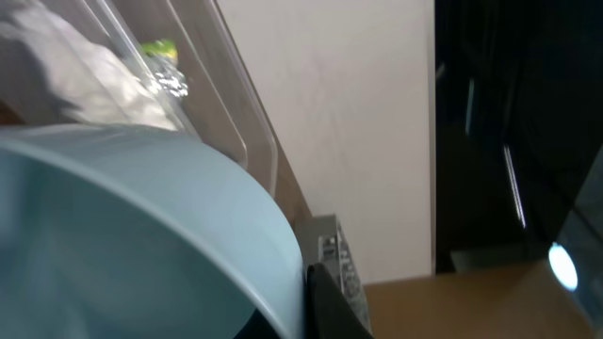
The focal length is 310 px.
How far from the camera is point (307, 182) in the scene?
841mm

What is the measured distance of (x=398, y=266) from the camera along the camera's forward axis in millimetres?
1162

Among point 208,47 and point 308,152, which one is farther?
point 308,152

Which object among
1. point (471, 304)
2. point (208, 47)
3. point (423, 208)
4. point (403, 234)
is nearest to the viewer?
point (208, 47)

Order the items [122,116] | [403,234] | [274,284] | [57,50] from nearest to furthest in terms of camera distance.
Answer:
[274,284] → [57,50] → [122,116] → [403,234]

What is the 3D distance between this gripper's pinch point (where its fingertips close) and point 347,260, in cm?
80.7

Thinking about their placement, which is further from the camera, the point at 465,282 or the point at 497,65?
the point at 465,282

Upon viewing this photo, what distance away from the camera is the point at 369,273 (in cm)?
118.8

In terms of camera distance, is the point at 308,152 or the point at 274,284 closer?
the point at 274,284

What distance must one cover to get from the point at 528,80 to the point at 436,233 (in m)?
0.565

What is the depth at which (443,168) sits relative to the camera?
0.937 m

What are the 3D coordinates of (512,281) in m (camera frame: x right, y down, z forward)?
(0.775, 0.414, 1.129)

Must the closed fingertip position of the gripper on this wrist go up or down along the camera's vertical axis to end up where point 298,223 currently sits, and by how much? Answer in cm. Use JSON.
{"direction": "down", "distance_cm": 9.3}

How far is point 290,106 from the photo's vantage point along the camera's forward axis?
67.9 centimetres

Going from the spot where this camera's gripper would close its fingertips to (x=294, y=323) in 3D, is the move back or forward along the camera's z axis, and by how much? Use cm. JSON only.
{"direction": "back", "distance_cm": 2.7}

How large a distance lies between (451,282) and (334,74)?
0.982 metres

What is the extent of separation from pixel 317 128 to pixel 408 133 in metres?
0.220

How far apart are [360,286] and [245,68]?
0.748 meters

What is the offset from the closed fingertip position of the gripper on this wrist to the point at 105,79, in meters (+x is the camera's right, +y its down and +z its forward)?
(-0.138, -0.097, 0.117)

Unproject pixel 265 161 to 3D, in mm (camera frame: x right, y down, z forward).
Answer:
(-42, -9, 333)

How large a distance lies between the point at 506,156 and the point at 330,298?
106.2cm

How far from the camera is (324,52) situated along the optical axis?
0.595 metres

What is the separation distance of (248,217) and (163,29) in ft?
0.803

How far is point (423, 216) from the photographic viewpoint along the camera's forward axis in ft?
3.122

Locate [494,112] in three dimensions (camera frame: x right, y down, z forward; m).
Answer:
(0.513, -0.155, 0.820)

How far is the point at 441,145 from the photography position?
2.868 feet

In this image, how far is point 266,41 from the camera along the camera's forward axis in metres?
0.581
